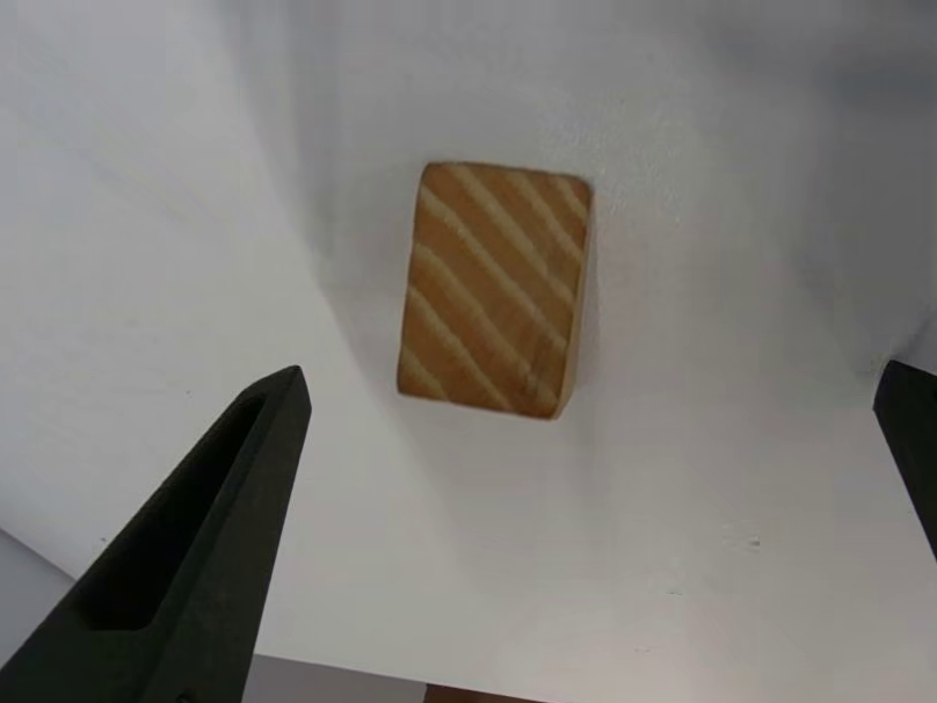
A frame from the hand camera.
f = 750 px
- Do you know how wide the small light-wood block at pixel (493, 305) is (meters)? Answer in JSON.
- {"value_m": 0.026}
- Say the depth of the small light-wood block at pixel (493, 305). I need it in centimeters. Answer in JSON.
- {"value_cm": 11.1}
